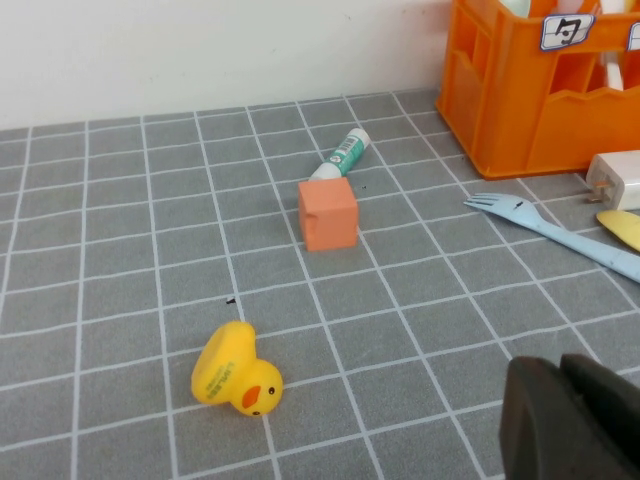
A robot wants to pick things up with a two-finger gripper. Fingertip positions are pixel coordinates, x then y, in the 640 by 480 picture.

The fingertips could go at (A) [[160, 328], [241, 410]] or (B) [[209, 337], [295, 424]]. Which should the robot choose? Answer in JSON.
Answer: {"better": "B", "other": "slips"}

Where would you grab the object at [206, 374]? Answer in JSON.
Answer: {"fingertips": [[222, 445], [263, 329]]}

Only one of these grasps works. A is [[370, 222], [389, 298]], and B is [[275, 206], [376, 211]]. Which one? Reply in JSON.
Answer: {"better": "B", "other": "slips"}

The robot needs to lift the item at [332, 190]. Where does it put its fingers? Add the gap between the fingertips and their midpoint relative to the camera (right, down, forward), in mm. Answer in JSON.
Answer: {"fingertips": [[287, 229], [365, 220]], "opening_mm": 59, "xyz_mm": [8, -17, 444]}

